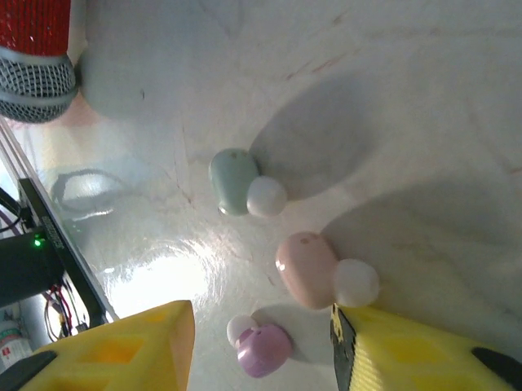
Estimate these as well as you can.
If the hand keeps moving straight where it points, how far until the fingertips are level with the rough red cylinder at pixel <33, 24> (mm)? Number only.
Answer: 103
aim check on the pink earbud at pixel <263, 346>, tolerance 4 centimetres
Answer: yes
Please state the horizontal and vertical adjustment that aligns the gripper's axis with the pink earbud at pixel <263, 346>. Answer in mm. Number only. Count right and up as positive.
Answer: [1, -20]
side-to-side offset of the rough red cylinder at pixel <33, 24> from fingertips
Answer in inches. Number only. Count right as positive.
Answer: -4
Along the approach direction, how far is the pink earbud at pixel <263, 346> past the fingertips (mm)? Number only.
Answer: 6
